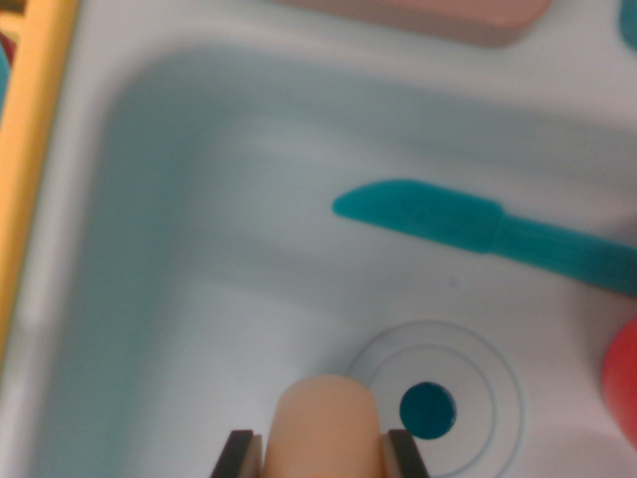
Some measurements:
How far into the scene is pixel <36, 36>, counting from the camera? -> 0.130 m
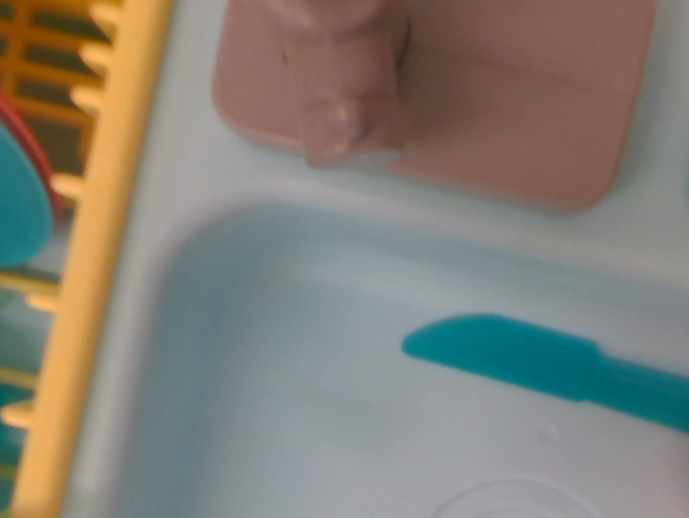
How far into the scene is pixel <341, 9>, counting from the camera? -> 0.166 m
